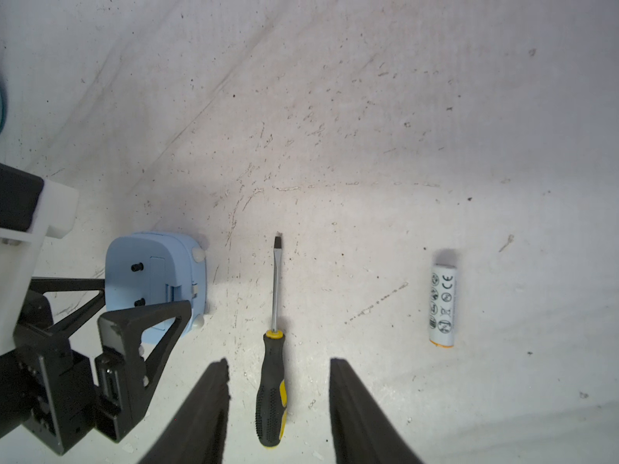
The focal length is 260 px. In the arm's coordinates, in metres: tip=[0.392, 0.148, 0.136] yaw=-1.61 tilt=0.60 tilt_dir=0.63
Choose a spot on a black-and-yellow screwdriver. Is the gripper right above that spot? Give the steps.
Black-and-yellow screwdriver: pixel (270, 395)
Going straight down, the gripper lands at: (336, 296)
Gap right in the image: about -0.047 m
Gap up in the image: about -0.073 m
Image right, in the arm's axes = (cos(yaw), sin(yaw)) = (cos(-1.61), sin(-1.61)) = (-0.039, -0.999)
Image up, in the arm's axes = (-sin(yaw), cos(yaw)) = (0.999, -0.039)
Move = gap right * image right + gap up * image up = -0.047 * (-0.039, -0.999) + (-0.073) * (0.999, -0.039) = (-0.071, 0.050) m
Target = tip + move = (0.392, 0.148) + (-0.071, 0.050) = (0.321, 0.198) m
Length of the move = sqrt((-0.071)^2 + 0.050^2) = 0.087 m
Lined up (within 0.02 m)? 0.087 >= 0.02, so no
